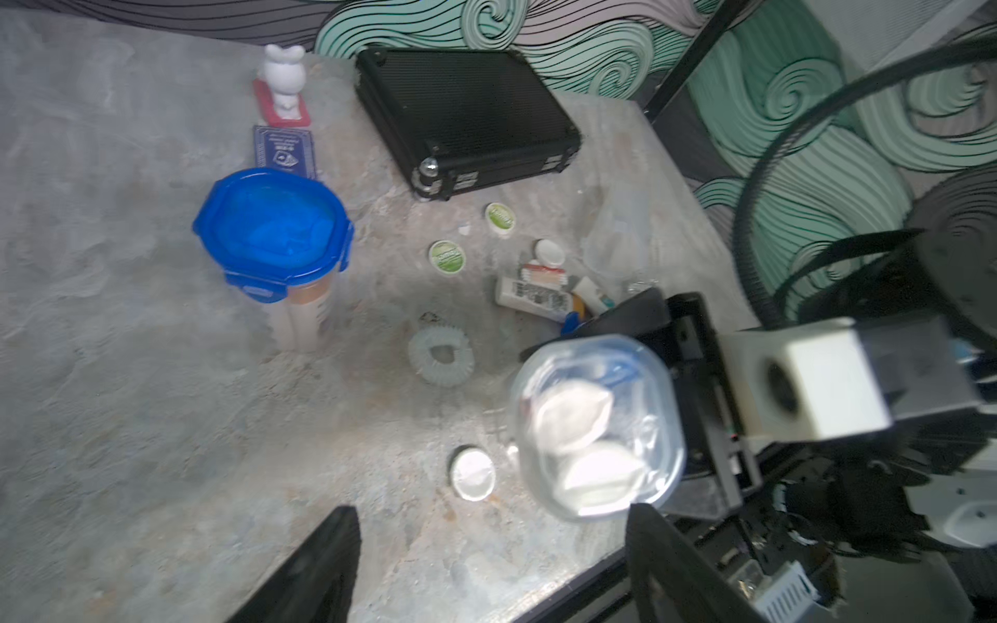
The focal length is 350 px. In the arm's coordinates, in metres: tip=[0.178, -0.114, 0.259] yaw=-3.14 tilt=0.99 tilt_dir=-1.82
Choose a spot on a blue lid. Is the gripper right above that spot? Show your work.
Blue lid: at (271, 224)
Spot straight below the gripper: (388, 514)
Error right in the picture ≈ -0.109 m
Error up in the picture ≈ 0.156 m
Picture right, in the arm's axes = (cos(yaw), sin(yaw)) = (cos(-3.14), sin(-3.14)) = (-1.000, -0.002)
Picture up, in the arm's axes = (-sin(yaw), cos(yaw)) = (0.002, -1.000)
Move = error right · picture right + error up · picture up = -0.109 · (-1.000, -0.002) + 0.156 · (0.002, -1.000) = (0.109, -0.156) m
Goal = tip + move = (0.178, -0.114) + (0.109, -0.156) = (0.287, -0.270) m
Length of the move = √(0.109² + (-0.156)²) = 0.190 m
Lined up (within 0.02 m)? 0.190 ≥ 0.02, so no
